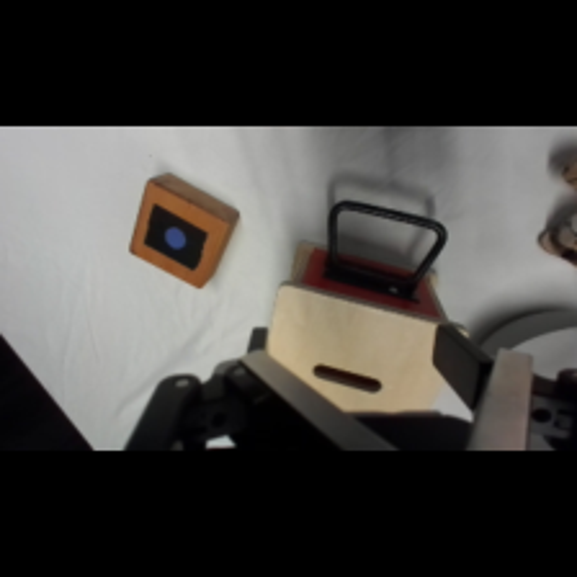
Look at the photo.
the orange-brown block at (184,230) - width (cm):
9.3
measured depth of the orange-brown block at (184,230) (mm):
320
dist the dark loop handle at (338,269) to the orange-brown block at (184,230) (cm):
16.2
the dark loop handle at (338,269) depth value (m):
0.290
